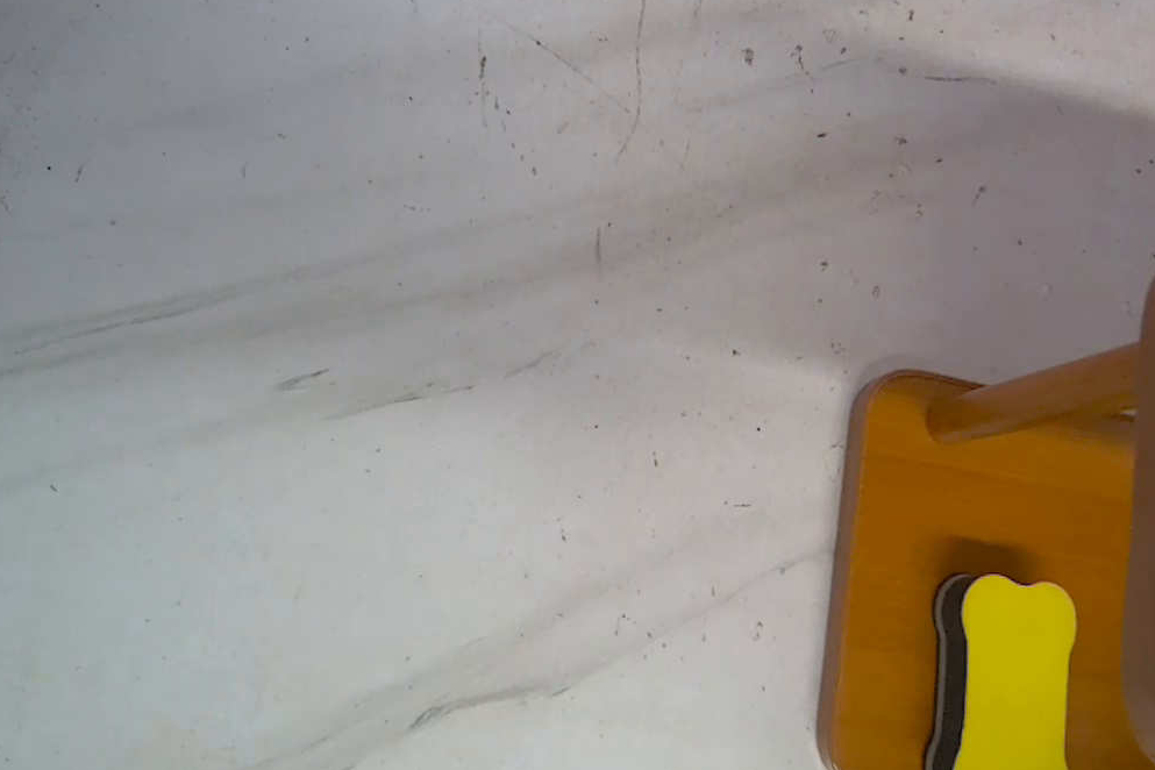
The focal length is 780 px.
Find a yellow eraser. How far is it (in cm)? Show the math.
Location: (1002, 622)
Opposite edges: (938, 696), (1066, 703)
Apparent size = √((1066 - 938)² + (703 - 696)²) = 128 px
Actual size ≈ 4.1 cm
Depth = focal length · actual size / apparent size = 780 · 4.1 / 128 = 25.0 cm
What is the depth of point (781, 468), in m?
0.275
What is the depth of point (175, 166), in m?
0.254
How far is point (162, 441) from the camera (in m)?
0.244
